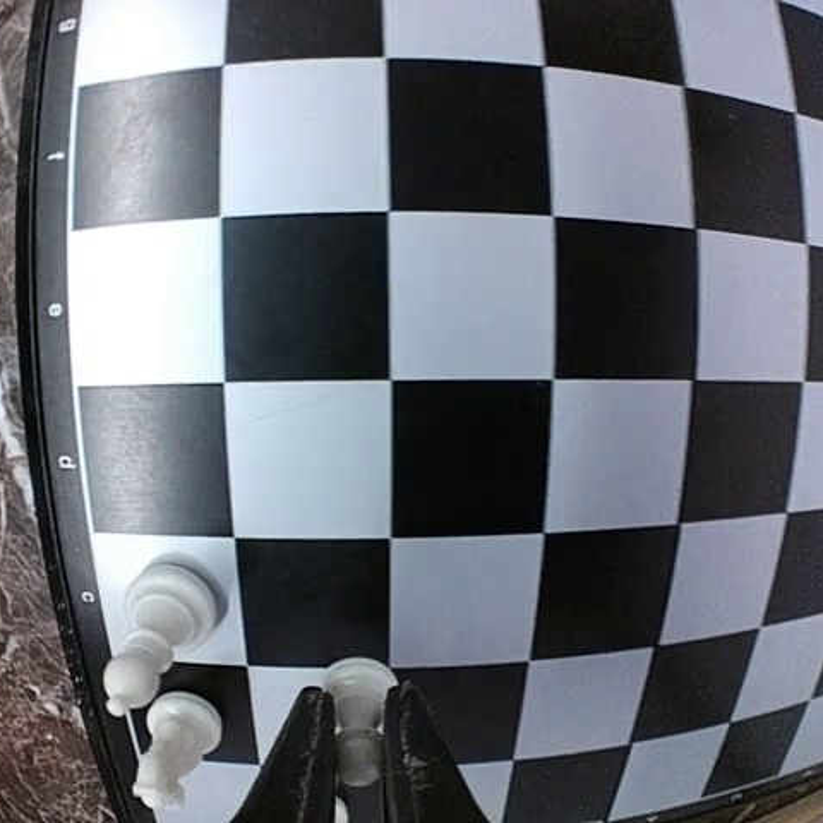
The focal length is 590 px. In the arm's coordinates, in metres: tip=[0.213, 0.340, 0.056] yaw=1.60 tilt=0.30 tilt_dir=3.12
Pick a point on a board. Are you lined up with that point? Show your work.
Board: at (475, 465)
Going straight down, the gripper lands at: (356, 638)
Error right in the picture ≈ 0.024 m
Error up in the picture ≈ 0.038 m
Picture right, in the arm's axes = (cos(yaw), sin(yaw)) = (cos(1.60), sin(1.60)) = (-0.029, 1.000)
Picture up, in the arm's axes = (-sin(yaw), cos(yaw)) = (-1.000, -0.029)
Move = error right × picture right + error up × picture up = 0.024 × (-0.029, 1.000) + 0.038 × (-1.000, -0.029) = (-0.039, 0.023) m
New position = tip + move = (0.213, 0.340) + (-0.039, 0.023) = (0.174, 0.363) m
Length of the move = √((-0.039)² + 0.023²) = 0.045 m
Lined up (within 0.02 m)? 0.045 ≥ 0.02, so no
